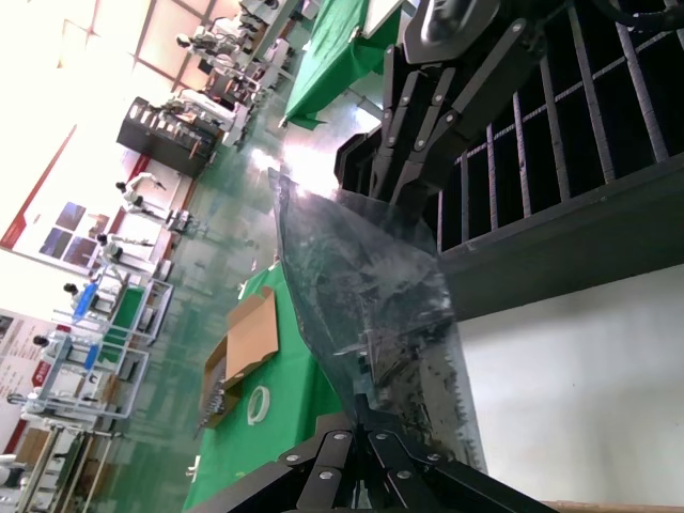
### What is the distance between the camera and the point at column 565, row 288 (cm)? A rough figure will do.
Approximately 47 centimetres.

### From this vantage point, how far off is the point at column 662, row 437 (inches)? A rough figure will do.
Approximately 14 inches.

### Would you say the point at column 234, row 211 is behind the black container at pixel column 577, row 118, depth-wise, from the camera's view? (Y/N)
Y.

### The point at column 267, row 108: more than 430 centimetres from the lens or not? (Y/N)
Y.

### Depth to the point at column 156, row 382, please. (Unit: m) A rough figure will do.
Approximately 5.36 metres.

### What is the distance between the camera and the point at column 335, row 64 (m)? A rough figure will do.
Approximately 1.63 metres.

